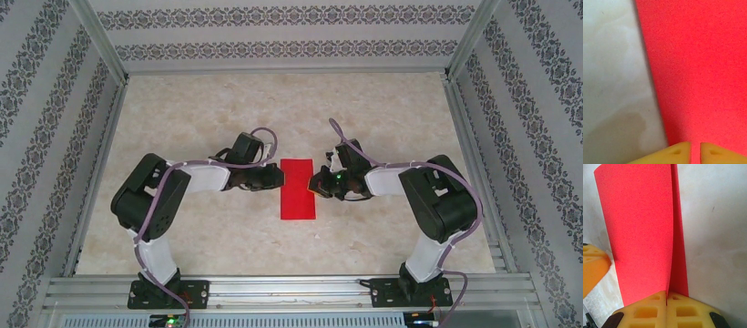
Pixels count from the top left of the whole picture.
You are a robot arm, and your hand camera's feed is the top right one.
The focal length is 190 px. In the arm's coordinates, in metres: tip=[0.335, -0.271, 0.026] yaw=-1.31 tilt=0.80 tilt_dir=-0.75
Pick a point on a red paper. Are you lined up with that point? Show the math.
Red paper: at (707, 56)
Spot straight below the gripper: (683, 145)
Gap right in the picture ≈ 0.015 m
Gap up in the picture ≈ 0.048 m
Picture right, in the arm's axes = (cos(yaw), sin(yaw)) = (cos(-1.31), sin(-1.31)) = (0.258, -0.966)
Picture up, in the arm's axes = (-sin(yaw), cos(yaw)) = (0.966, 0.258)
Move = gap right × picture right + gap up × picture up = 0.015 × (0.258, -0.966) + 0.048 × (0.966, 0.258) = (0.050, -0.002) m
New position = tip + move = (0.335, -0.271) + (0.050, -0.002) = (0.385, -0.273) m
Length of the move = √(0.050² + (-0.002)²) = 0.050 m
Lined up (within 0.02 m)? 0.050 ≥ 0.02, so no
